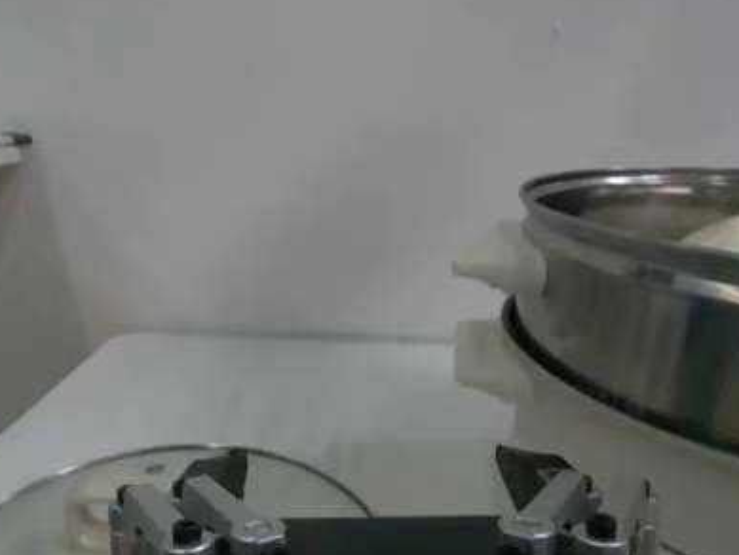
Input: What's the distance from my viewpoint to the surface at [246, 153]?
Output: Around 65.5 cm.
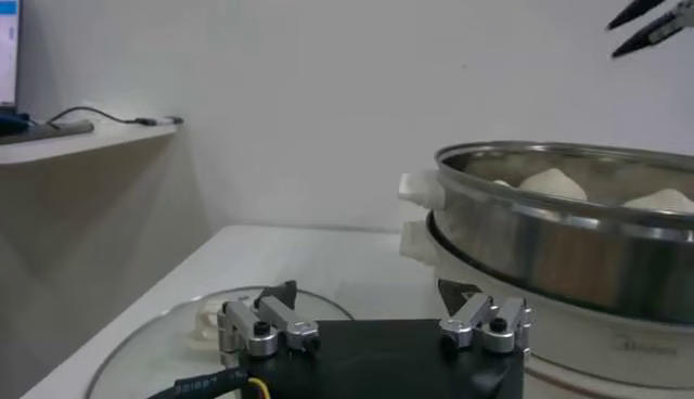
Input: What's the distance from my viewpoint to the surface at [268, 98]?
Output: Around 67.8 cm.
